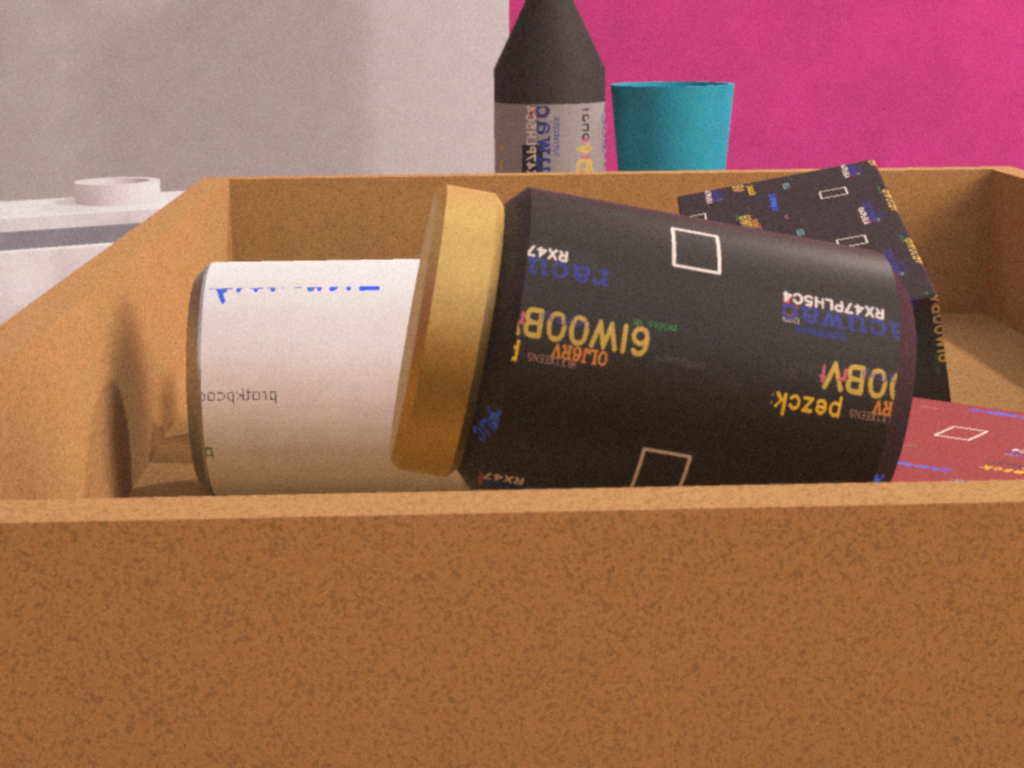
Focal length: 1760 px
Where along the depth axis is the jar located at (646, 351), counting from the camera?
a: 36.5 cm
b: 78.3 cm
-> a: 36.5 cm
please estimate depth for the spot at pixel (584, 217)
a: 54.7 cm
b: 114.7 cm
c: 37.8 cm
d: 79.2 cm
-> c: 37.8 cm
What's the depth to the spot at pixel (294, 355)?
a: 52.4 cm
b: 18.9 cm
c: 31.5 cm
d: 87.3 cm
-> a: 52.4 cm
Order the spot at pixel (535, 287) and the spot at pixel (314, 229) by distance to the camera: which is closest?
a: the spot at pixel (314, 229)
b: the spot at pixel (535, 287)
-> b: the spot at pixel (535, 287)
From this vantage point, how far off is the spot at pixel (930, 574)?
a: 28.9 cm
b: 50.8 cm
-> a: 28.9 cm
Let me check the distance from the spot at pixel (176, 681) to the spot at pixel (294, 355).
a: 24.4 cm
b: 52.6 cm
c: 11.3 cm
d: 113.6 cm
-> a: 24.4 cm
So how far is the jar located at (646, 351) from the spot at pixel (789, 573)?
a: 4.2 cm
b: 8.7 cm
-> b: 8.7 cm
